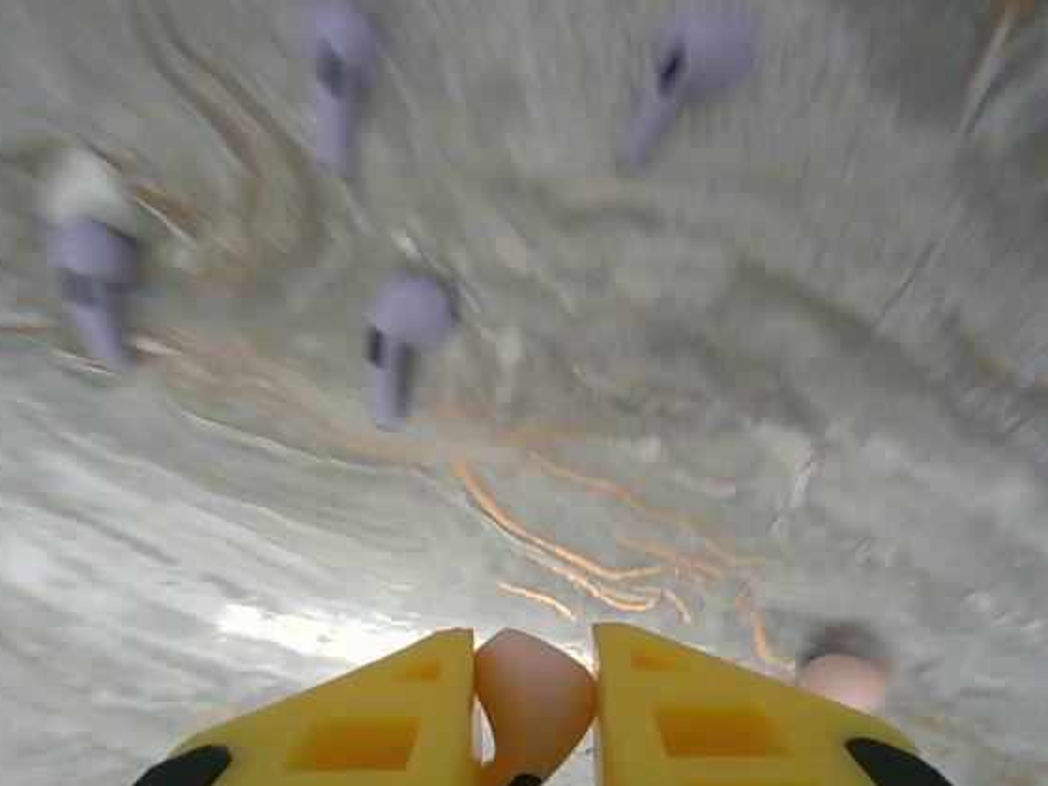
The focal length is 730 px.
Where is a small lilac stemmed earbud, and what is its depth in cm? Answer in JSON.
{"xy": [341, 30], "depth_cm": 15.2}
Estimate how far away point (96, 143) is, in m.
0.165
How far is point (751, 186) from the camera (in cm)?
14.6
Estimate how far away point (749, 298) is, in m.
0.148
